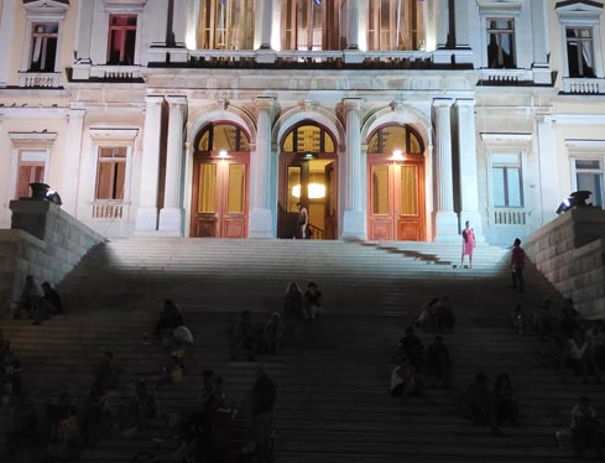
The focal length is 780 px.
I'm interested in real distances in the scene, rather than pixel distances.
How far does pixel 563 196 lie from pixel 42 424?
71.7 ft

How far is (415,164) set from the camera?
1119 inches

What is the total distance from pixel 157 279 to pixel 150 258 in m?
1.99

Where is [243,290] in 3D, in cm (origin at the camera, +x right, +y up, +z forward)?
(-157, -154, 2063)

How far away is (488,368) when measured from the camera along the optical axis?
52.1 feet

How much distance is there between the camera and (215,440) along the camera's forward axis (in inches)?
446

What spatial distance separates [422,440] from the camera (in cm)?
1316

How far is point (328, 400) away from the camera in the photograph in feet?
47.4

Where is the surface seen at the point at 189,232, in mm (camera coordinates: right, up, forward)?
(-4056, -8, 27978)

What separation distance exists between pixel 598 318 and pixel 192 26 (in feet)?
59.7

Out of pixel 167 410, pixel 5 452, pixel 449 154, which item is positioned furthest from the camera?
pixel 449 154

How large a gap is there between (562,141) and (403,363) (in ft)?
56.9

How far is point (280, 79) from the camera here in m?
27.7

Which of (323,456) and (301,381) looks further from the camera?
(301,381)

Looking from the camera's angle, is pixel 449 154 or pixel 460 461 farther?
pixel 449 154

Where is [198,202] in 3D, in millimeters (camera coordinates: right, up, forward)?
(-3810, 1078, 28405)

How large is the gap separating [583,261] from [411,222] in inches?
375

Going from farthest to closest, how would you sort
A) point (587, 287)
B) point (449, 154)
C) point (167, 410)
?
point (449, 154)
point (587, 287)
point (167, 410)

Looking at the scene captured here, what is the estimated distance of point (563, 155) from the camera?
95.6ft

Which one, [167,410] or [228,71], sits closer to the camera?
[167,410]

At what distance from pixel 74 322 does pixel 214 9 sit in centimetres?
1635

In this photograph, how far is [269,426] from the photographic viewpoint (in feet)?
39.6

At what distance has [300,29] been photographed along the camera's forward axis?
2978 cm
